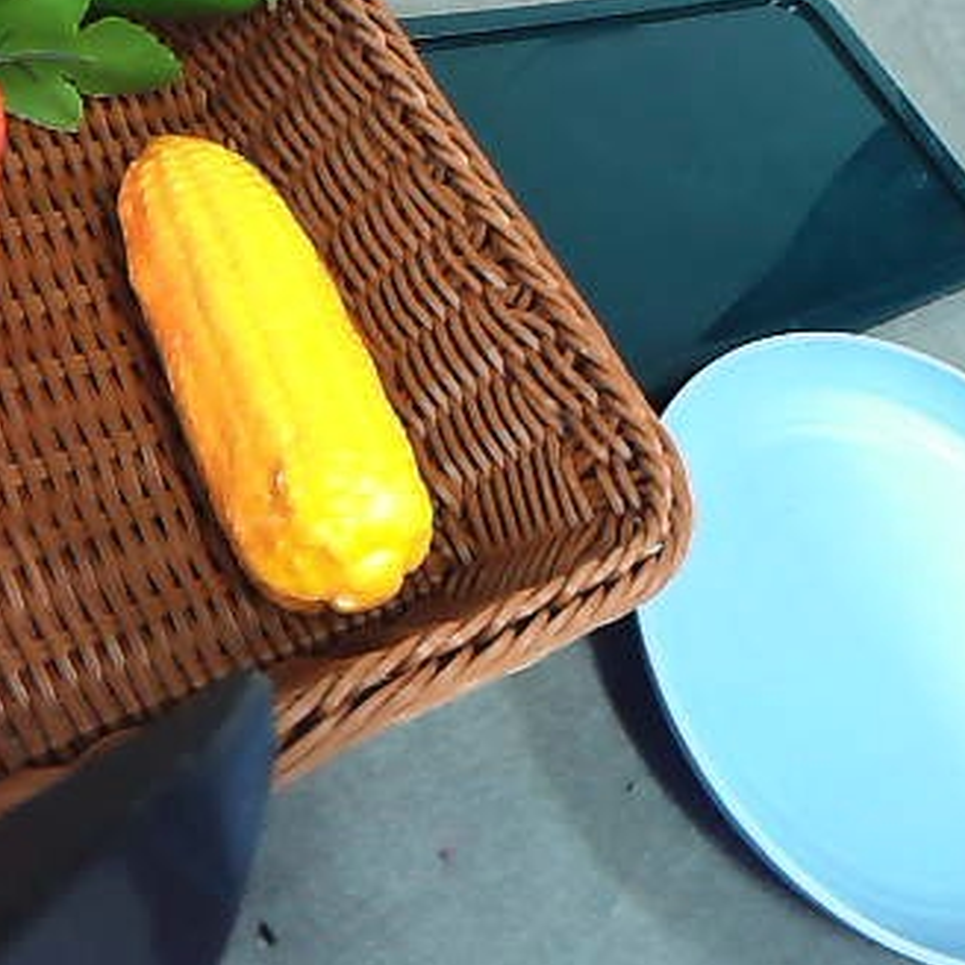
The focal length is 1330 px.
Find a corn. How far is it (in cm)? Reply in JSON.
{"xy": [295, 433], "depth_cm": 29.6}
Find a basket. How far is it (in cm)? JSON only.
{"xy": [98, 598], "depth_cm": 30.1}
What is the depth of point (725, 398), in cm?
42.1
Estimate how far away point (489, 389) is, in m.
0.351
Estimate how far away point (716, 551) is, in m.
0.400
